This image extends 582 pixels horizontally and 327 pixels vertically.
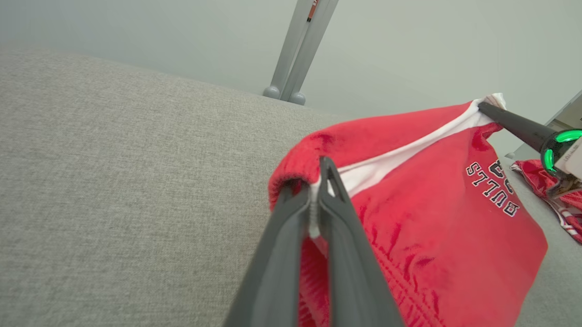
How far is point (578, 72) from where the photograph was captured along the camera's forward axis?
0.69 metres

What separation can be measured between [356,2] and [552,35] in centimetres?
58.5

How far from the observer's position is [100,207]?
0.15 meters

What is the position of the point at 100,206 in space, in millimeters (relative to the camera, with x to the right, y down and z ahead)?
(-108, 24, 148)

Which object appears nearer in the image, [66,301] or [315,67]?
[66,301]

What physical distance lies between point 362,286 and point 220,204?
0.13 metres

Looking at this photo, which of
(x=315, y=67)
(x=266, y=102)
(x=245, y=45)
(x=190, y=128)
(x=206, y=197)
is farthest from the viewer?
(x=315, y=67)

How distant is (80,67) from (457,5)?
0.70m

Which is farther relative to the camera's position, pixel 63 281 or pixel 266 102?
pixel 266 102

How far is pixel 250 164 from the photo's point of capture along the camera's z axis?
21.0 centimetres

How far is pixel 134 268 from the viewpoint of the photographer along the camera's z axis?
13.2 cm

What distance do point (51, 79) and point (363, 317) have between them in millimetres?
288

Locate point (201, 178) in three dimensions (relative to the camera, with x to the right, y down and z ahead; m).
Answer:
(-0.063, 0.010, 0.184)

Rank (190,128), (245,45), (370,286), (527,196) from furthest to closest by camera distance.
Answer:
(245,45), (527,196), (190,128), (370,286)

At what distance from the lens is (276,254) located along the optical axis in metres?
0.06

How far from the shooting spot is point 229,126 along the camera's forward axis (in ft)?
0.78

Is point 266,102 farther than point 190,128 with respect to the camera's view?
Yes

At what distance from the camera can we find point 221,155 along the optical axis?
0.674ft

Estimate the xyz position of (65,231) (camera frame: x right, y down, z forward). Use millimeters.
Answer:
(-116, 35, 133)

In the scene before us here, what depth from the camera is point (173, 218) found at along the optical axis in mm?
157

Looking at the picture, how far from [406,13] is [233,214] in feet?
1.94

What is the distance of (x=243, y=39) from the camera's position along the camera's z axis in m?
0.53

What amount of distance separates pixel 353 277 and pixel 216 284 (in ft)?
0.34
